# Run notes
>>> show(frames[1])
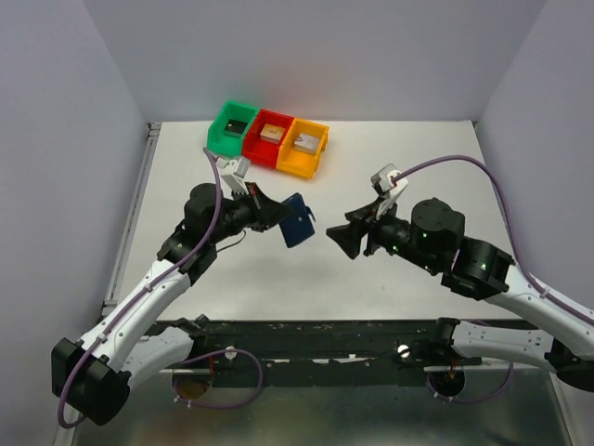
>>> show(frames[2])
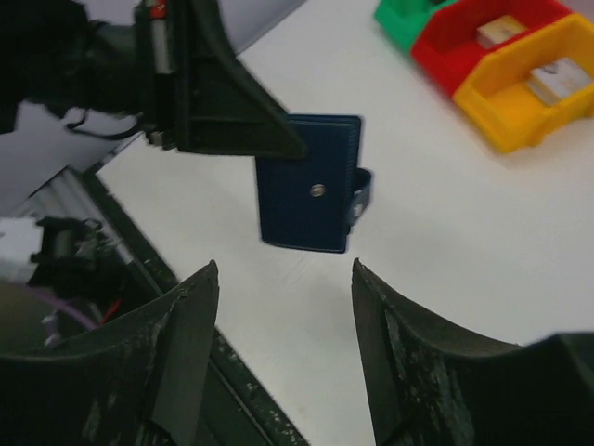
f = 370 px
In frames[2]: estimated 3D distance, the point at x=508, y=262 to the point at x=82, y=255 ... 525 millimeters
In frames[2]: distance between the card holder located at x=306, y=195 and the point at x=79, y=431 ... 224 millimeters
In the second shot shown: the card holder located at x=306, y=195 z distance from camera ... 270 millimeters
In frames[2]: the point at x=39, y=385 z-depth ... 47 millimeters
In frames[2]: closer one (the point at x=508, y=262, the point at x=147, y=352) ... the point at x=147, y=352
